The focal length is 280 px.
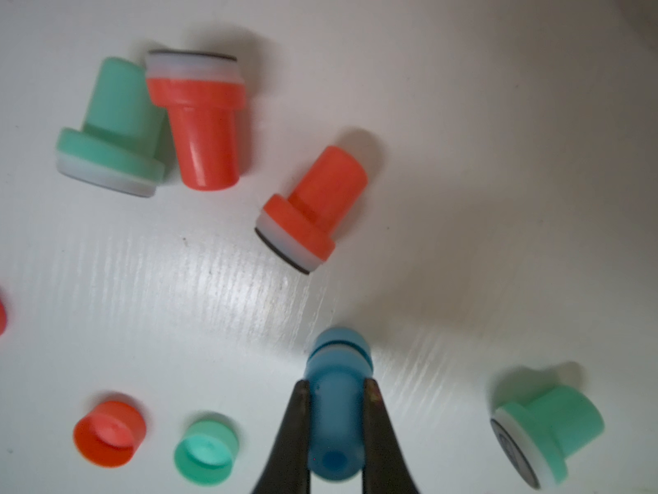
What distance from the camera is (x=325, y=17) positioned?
0.085 m

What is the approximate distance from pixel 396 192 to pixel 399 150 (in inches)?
0.53

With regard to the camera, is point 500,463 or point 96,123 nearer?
point 96,123

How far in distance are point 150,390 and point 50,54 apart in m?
0.117

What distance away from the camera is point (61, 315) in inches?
4.33

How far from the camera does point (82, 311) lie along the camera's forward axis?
0.109m

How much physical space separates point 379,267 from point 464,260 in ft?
0.106

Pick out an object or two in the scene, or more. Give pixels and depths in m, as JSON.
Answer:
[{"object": "blue stamp", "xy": [339, 360], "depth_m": 0.093}, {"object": "teal cap", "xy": [205, 452], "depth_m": 0.126}]

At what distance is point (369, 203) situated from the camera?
9.9cm

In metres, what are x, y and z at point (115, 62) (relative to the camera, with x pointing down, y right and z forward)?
(-0.048, -0.059, 0.078)

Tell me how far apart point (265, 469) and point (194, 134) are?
0.081m

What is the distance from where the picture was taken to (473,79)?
0.089m

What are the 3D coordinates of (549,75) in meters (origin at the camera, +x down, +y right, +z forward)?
(-0.053, 0.073, 0.089)

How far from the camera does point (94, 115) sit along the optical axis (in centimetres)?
7.7

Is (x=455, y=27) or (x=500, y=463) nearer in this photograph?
(x=455, y=27)

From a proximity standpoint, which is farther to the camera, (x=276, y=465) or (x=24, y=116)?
(x=24, y=116)

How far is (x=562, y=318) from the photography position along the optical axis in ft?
0.358

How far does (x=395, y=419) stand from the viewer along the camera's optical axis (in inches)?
4.77
